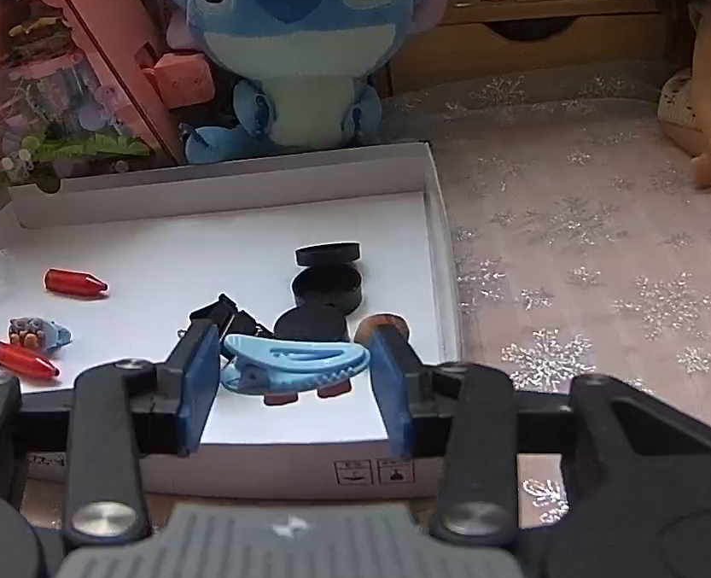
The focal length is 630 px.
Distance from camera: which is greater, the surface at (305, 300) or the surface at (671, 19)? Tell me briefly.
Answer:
The surface at (671, 19) lies farther out.
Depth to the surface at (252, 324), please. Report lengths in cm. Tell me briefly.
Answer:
It's about 27.3cm away.
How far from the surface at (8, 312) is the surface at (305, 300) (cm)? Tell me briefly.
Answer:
Estimated: 18.0cm.
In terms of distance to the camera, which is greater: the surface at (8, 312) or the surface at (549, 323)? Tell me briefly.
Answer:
The surface at (8, 312), by depth.
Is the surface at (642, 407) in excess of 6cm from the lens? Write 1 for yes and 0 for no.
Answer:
1
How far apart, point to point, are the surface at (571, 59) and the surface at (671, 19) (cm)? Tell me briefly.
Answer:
Approximately 8.9cm.
